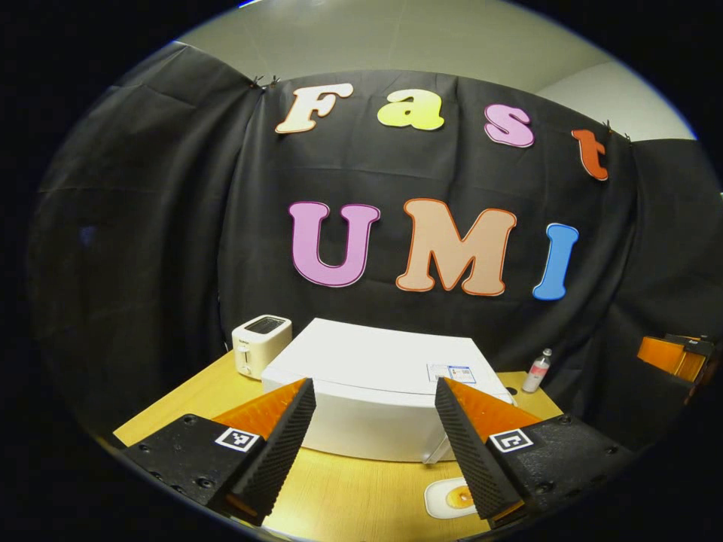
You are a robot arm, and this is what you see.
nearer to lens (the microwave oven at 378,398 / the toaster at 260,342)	The microwave oven
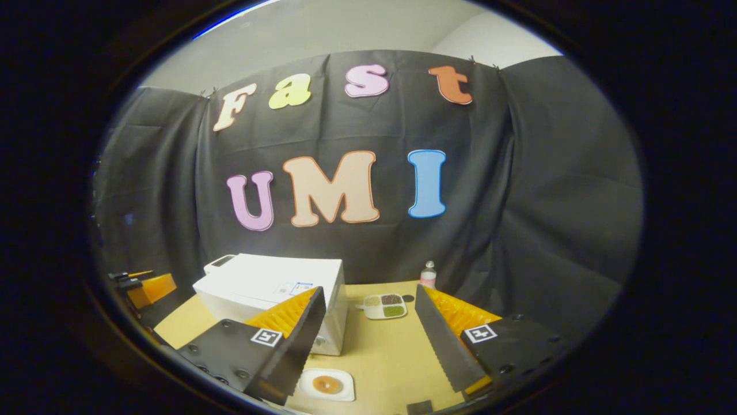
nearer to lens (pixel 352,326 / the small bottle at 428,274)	Pixel 352,326
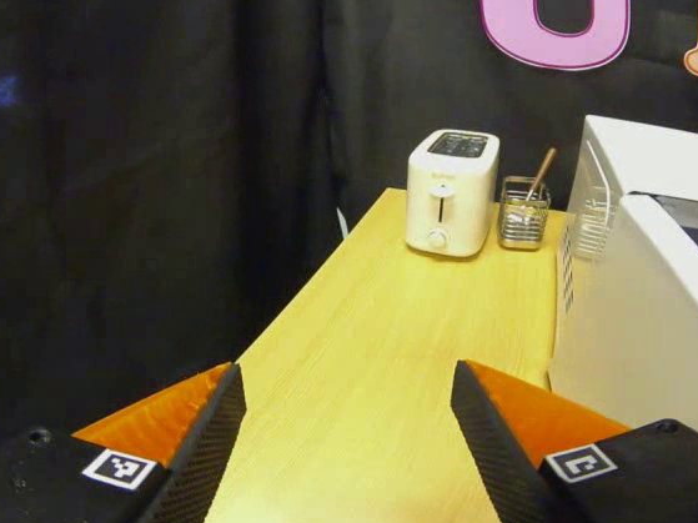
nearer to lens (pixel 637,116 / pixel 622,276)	Pixel 622,276
